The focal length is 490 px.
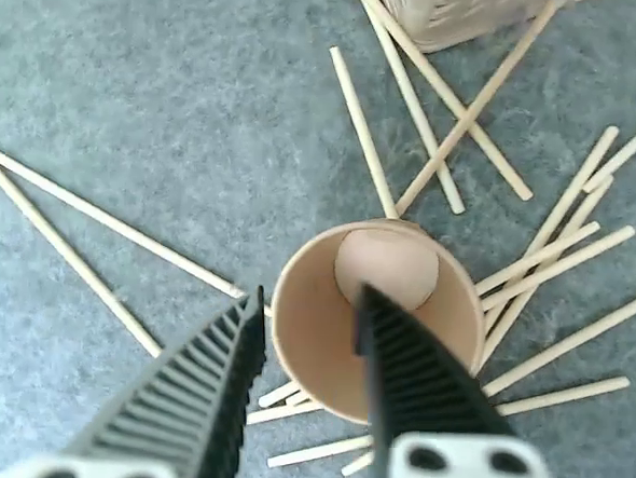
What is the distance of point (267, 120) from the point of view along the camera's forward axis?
0.239 m

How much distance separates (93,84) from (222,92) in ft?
0.215

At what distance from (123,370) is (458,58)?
0.766 ft

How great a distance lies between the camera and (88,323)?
265 mm

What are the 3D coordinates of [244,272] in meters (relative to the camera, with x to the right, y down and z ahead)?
(-0.038, 0.017, 0.251)

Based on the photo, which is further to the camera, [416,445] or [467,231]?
[467,231]

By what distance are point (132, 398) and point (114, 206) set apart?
18.2cm

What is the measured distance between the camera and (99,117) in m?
0.246

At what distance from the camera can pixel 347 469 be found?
262 mm

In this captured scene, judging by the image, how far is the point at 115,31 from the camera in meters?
0.237

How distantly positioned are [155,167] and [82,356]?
0.369 feet

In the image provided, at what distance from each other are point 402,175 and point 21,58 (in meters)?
0.196

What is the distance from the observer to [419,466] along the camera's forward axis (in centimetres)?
7.6

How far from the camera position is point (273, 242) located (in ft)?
0.814

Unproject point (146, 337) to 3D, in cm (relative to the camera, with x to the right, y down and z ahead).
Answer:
(-9.1, 5.2, 25.8)

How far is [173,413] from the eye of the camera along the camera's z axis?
8.8cm

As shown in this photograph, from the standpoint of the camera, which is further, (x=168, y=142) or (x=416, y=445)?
(x=168, y=142)

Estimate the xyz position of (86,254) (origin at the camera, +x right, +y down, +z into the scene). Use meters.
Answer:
(-0.122, 0.008, 0.258)

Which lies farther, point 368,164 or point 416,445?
point 368,164

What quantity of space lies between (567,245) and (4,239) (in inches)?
11.39

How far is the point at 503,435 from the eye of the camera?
0.083 metres
